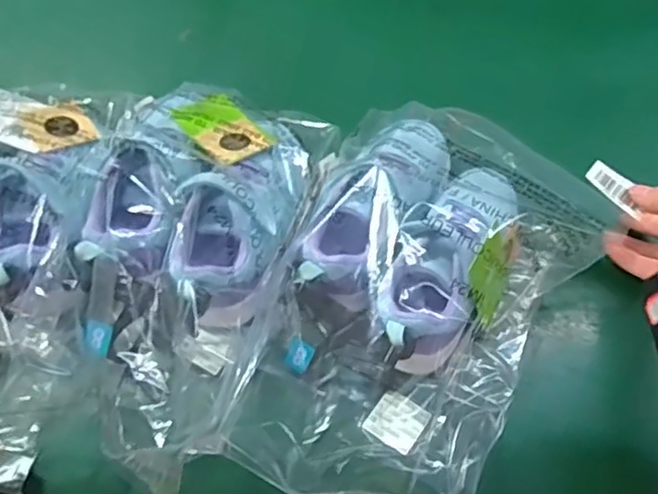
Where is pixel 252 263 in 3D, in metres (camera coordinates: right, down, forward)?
(-0.049, 0.014, 0.459)

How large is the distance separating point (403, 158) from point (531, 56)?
0.736 feet

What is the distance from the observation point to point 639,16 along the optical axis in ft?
2.029

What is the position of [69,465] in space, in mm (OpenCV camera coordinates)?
(-173, 152, 450)

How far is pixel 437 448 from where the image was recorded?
0.413 m

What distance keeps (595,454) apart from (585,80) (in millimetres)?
349

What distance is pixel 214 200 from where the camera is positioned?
480mm

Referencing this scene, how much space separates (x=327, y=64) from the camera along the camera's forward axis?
2.004 ft

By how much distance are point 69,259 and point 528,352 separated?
324 millimetres

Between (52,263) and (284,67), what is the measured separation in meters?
0.282

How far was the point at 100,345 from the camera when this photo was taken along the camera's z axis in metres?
0.455

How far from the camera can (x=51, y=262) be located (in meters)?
0.439

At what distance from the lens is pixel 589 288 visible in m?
0.471

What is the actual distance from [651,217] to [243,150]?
0.318 metres

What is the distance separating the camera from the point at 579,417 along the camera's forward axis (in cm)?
43.9

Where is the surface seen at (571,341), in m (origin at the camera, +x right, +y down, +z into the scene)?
(0.185, 0.073, 0.456)

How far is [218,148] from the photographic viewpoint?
506 millimetres
